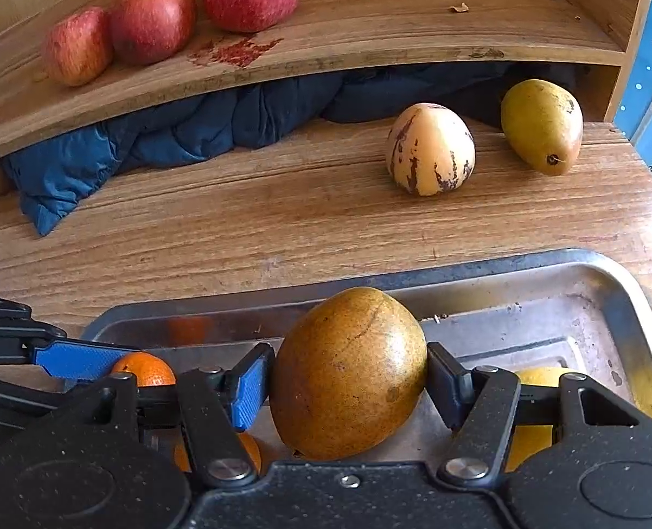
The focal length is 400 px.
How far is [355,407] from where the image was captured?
0.112m

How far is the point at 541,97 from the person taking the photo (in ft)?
0.672

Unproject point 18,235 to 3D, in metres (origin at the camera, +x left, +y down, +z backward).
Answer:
(0.264, -0.022, -0.272)

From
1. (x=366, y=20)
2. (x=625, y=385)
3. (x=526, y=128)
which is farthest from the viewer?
(x=366, y=20)

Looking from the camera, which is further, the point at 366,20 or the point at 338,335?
the point at 366,20

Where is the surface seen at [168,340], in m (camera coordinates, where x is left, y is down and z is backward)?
(0.082, 0.040, -0.197)

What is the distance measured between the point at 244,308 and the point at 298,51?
0.527 feet

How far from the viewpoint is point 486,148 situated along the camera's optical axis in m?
0.253

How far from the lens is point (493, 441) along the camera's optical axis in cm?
6.3

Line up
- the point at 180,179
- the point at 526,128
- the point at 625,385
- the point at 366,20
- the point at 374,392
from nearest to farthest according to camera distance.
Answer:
the point at 374,392, the point at 625,385, the point at 526,128, the point at 366,20, the point at 180,179

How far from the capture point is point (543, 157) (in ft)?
0.670

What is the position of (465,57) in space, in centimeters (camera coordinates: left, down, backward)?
(-8.7, -13.2, -22.3)

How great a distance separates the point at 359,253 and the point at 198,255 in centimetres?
9.5

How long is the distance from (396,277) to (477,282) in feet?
0.129

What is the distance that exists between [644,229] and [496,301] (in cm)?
12.5

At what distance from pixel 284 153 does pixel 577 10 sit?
0.911 feet

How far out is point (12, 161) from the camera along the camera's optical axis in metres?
0.262

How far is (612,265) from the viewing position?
17.4cm

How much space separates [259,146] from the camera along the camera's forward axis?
28.0 centimetres

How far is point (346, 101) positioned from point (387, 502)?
10.48 inches

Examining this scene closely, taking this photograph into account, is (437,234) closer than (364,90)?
Yes

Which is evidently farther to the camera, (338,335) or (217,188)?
(217,188)

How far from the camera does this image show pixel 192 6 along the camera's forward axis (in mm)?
240
